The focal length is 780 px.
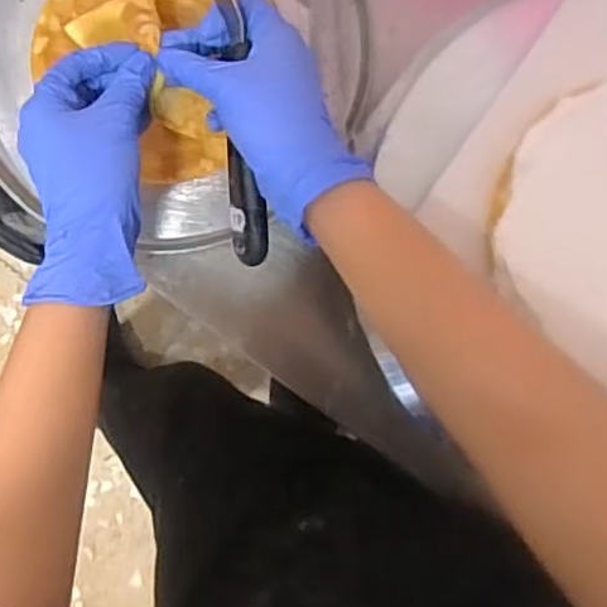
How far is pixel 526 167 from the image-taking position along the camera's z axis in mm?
409

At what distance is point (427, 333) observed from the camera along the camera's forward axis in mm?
367

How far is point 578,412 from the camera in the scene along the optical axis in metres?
0.341

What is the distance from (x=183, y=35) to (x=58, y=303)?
0.574 feet

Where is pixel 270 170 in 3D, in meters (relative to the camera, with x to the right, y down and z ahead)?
(-0.017, -0.066, 0.383)

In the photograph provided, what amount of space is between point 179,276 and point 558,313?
0.811ft

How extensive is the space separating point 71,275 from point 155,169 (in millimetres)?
166

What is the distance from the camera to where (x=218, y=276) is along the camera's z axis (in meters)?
0.548

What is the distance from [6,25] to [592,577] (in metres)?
0.467

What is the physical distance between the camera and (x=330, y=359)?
1.840 feet

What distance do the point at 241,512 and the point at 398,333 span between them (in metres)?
0.240

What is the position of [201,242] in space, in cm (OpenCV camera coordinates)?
(-7.2, -4.4, 54.3)

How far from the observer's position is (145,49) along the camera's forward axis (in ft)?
1.386

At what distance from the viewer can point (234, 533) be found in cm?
54.1

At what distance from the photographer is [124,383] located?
873mm

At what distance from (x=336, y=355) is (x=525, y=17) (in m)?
0.254

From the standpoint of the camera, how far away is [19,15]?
1.682 feet

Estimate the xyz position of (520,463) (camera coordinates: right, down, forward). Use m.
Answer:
(0.087, 0.063, 0.352)
